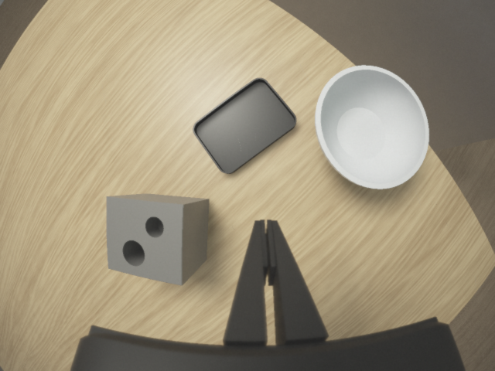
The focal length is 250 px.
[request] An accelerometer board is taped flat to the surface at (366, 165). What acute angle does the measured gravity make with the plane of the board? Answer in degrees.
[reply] 49
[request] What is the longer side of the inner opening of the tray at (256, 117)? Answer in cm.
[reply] 9.7
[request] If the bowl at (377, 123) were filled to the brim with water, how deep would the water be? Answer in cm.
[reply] 4.5
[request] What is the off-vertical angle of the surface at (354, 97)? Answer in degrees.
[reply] 46
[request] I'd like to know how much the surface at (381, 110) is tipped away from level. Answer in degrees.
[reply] 40
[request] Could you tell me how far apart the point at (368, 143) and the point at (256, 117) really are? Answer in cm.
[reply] 12.8
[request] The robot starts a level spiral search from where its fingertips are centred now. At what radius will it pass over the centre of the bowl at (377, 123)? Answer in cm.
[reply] 13.0
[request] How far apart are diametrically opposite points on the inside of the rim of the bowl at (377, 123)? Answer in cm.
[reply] 11.2
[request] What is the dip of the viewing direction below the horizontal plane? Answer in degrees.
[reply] 83
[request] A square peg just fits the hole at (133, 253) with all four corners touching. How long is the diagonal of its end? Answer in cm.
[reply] 2.5
